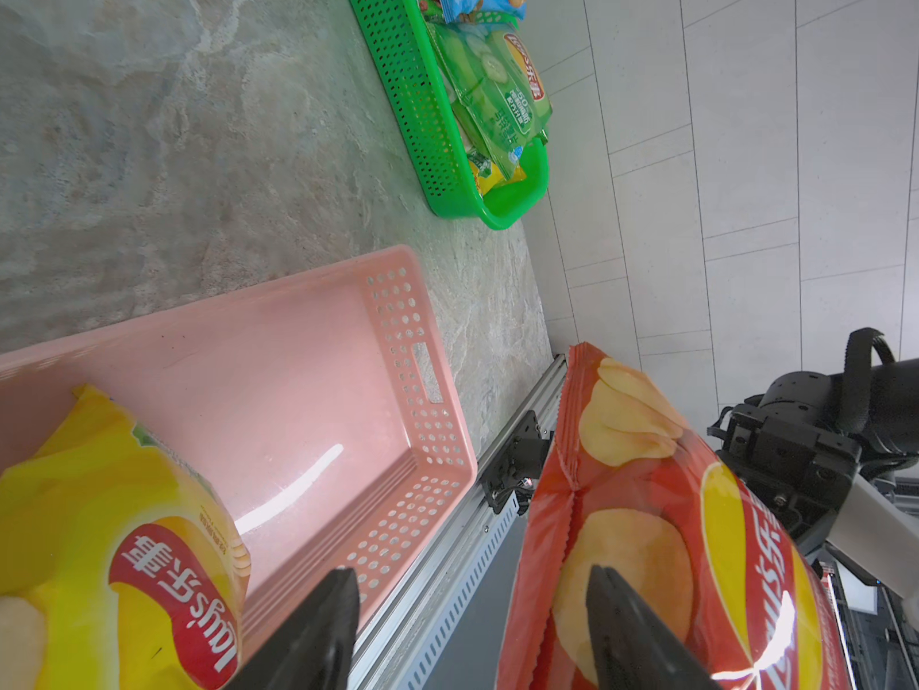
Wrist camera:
Robot, how far forward along the approach axis is the yellow chips bag at (88, 538) from your fingertips in cm? Round it. Use a full sentence. Answer: For the fingertips to be even with the yellow chips bag at (88, 538), the arm must advance 4cm.
Q: lateral offset of the pink basket at (297, 334) from the end effector's fingertips. Use cm. Round it. Use a full sentence. Answer: The side offset from the fingertips to the pink basket at (297, 334) works out to 16cm to the left.
After a 50cm push forward along its pointing axis, is the end effector still shy of the pink basket at (297, 334)? Write 1 for yes and 0 for no. Answer: 0
How big is the sideways gap from the hand to the yellow chips bag at (88, 538), and which way in cm? Round it. Use a full sentence. Answer: To line the gripper up with the yellow chips bag at (88, 538), it needs to move 15cm to the left.
